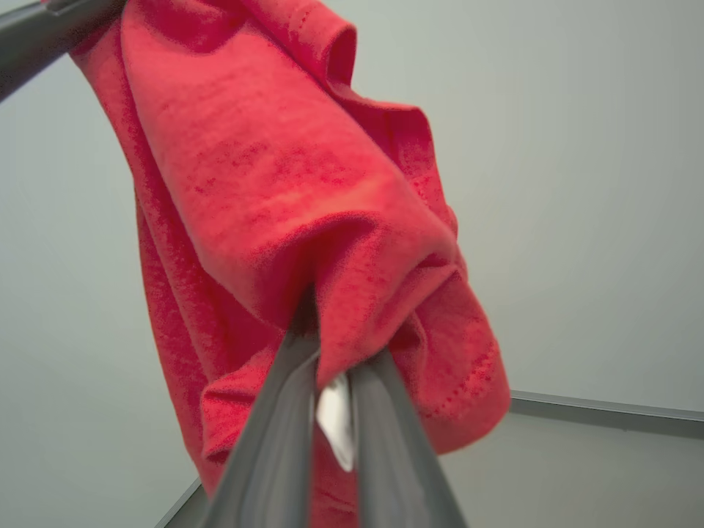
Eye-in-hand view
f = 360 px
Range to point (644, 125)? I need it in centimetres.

About 48.4 centimeters.

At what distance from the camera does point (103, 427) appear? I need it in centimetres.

About 51.5 centimeters.

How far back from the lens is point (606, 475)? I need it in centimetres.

About 59.8 centimeters.

